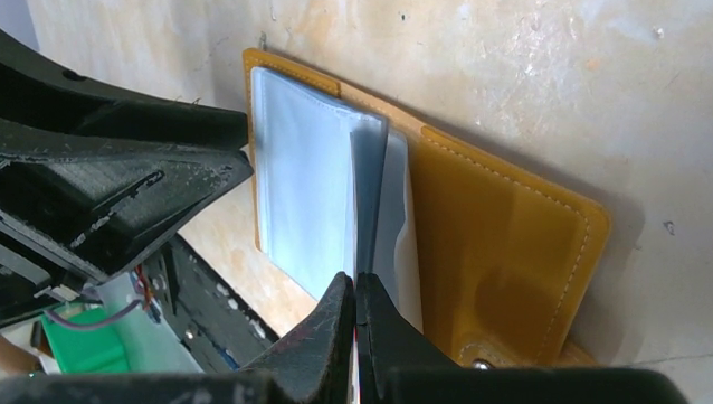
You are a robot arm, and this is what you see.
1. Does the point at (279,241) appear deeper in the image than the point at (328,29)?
Yes
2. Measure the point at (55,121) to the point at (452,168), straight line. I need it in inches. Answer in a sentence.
As the crow flies, the point at (55,121) to the point at (452,168) is 6.9 inches.
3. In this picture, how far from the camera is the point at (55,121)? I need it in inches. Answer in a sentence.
The camera is separated from the point at (55,121) by 8.3 inches.
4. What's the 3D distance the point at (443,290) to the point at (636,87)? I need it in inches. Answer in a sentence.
Taking depth into account, the point at (443,290) and the point at (636,87) are 3.2 inches apart.
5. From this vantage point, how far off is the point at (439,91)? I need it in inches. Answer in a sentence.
The image puts the point at (439,91) at a depth of 5.5 inches.
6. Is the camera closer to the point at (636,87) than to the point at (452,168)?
Yes
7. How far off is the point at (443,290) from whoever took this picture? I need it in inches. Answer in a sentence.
Judging by eye, the point at (443,290) is 6.1 inches from the camera.
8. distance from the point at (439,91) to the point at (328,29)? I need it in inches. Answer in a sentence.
The point at (439,91) and the point at (328,29) sit about 2.1 inches from each other.
